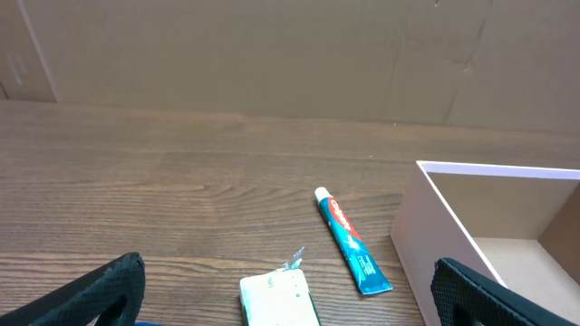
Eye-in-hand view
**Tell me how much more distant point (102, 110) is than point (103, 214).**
Approx. 234 millimetres.

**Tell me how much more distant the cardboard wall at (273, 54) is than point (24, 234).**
Approx. 240 millimetres.

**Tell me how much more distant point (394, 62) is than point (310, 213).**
Approx. 193 millimetres.

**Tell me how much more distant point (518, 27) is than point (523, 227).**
Approx. 193 millimetres.

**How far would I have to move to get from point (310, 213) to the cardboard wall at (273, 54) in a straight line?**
Approx. 322 millimetres.

